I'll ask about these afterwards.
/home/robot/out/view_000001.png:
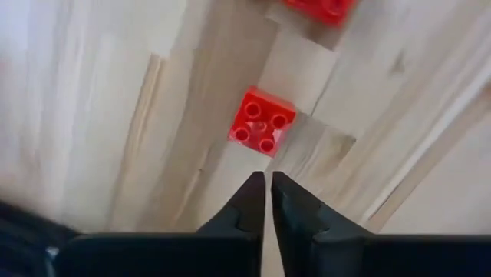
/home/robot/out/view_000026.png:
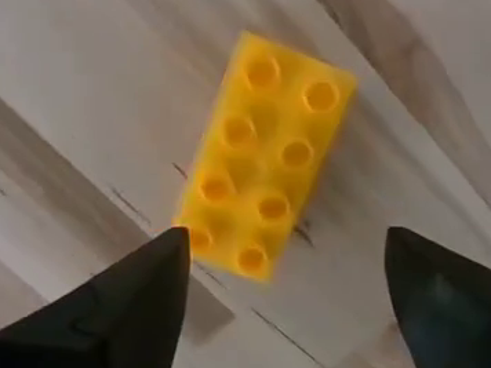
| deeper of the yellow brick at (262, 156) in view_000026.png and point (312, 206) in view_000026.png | point (312, 206) in view_000026.png |
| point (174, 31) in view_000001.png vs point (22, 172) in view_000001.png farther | point (22, 172) in view_000001.png |
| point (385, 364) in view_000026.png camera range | 16.2 centimetres |
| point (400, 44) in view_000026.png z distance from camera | 12.8 centimetres |
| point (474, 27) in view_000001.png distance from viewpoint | 13.4 centimetres |
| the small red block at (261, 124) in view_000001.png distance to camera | 14.3 centimetres |
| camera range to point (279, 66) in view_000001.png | 15.1 centimetres |
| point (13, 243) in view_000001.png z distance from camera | 20.9 centimetres |
